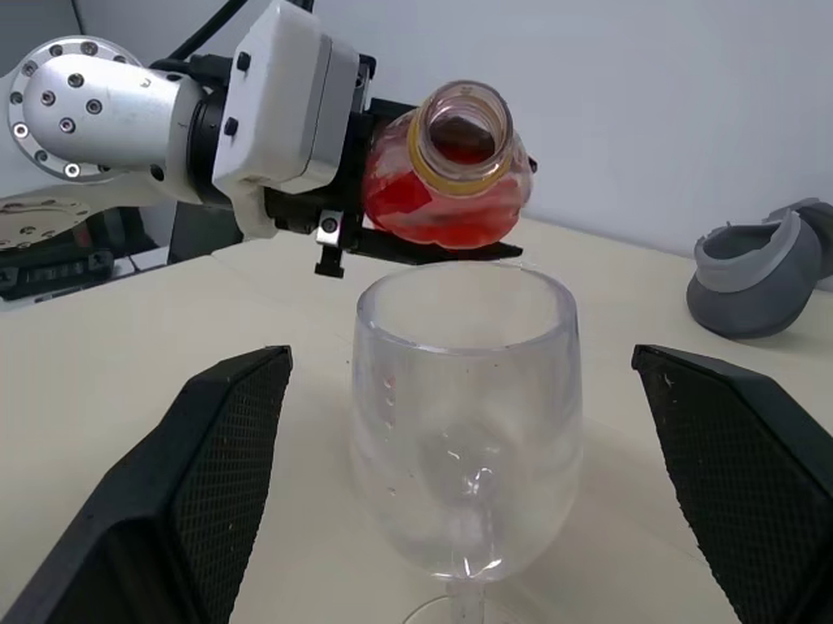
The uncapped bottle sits 151 millimetres from the camera.
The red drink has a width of 55 millimetres.
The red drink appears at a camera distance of 164 millimetres.
